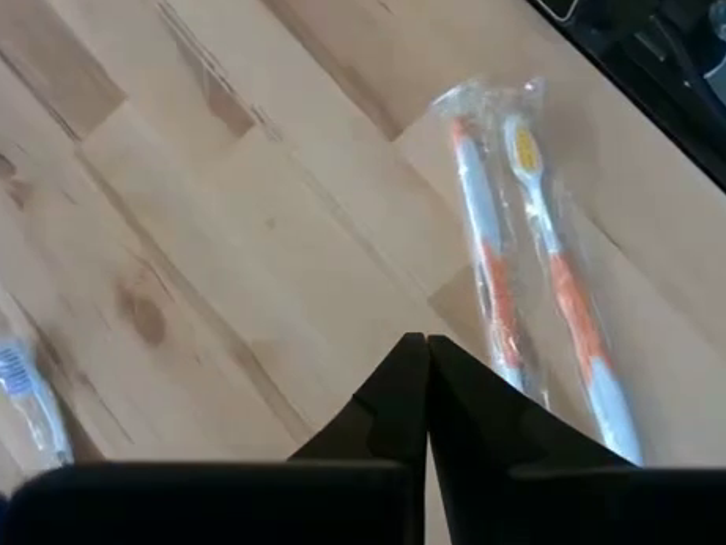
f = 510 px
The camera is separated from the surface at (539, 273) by 236 millimeters.
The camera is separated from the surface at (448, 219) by 246 millimeters.
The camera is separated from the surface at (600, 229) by 232 millimeters.
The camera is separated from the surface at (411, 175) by 251 millimeters.
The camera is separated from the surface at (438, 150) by 249 millimeters.
